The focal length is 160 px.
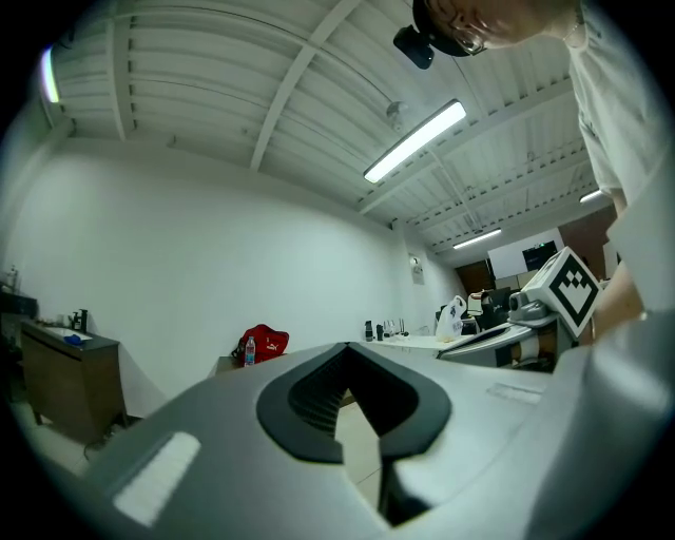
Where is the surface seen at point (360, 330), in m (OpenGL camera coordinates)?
(0.238, -0.801, -1.940)

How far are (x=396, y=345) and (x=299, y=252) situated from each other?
56.01 inches

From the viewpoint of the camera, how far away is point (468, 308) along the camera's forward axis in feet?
7.055

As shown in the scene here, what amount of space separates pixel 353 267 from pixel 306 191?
1230 mm

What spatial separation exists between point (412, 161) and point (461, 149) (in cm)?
64.6

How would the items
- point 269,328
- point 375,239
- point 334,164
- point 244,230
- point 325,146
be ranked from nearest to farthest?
point 269,328 < point 244,230 < point 325,146 < point 334,164 < point 375,239

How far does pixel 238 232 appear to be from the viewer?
1354mm

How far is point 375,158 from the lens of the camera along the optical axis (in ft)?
5.841

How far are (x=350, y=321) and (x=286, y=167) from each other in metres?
2.139

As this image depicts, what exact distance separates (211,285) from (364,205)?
2330 mm

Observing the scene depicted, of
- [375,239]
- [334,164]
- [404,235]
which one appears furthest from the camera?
[404,235]

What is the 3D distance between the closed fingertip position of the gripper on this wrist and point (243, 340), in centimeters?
129.3

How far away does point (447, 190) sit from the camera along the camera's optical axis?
2.256 meters

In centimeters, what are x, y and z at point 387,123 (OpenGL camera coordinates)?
(49.0, 153.5, -131.2)

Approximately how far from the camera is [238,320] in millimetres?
1179

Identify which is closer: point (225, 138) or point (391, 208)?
point (225, 138)

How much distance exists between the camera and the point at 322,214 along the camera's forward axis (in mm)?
2071

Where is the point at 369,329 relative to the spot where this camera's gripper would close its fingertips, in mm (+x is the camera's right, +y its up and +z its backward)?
(338, -707, -1756)

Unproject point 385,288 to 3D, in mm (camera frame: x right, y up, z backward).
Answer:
(705, -330, -2483)

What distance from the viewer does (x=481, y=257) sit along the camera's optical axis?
456.5 cm

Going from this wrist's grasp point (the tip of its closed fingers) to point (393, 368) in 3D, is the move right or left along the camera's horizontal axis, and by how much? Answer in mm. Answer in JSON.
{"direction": "right", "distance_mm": 19}

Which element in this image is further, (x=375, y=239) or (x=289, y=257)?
(x=375, y=239)

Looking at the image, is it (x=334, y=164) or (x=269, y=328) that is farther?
(x=334, y=164)

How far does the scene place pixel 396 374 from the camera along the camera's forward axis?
2.57 inches

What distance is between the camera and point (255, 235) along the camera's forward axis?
1452 millimetres

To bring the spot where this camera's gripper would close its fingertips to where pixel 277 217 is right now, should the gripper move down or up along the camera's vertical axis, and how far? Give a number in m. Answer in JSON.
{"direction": "up", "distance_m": 0.611}

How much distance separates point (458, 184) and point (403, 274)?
177.9cm
